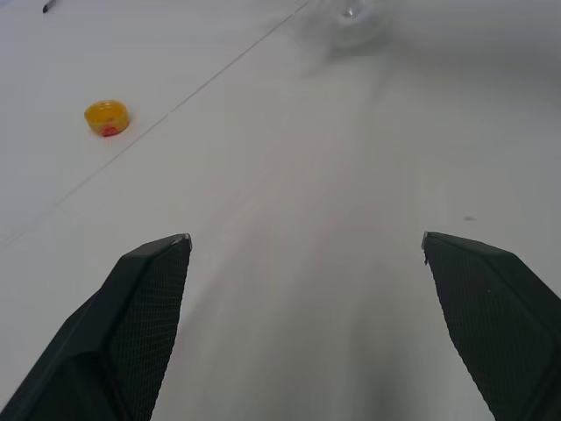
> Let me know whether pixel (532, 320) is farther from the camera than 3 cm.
Yep.
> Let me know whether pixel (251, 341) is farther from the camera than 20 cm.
Nope.
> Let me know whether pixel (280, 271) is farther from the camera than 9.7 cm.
Yep.
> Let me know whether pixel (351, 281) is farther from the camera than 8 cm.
Yep.
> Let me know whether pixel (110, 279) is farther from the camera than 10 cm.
Nope.
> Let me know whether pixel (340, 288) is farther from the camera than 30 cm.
Nope.
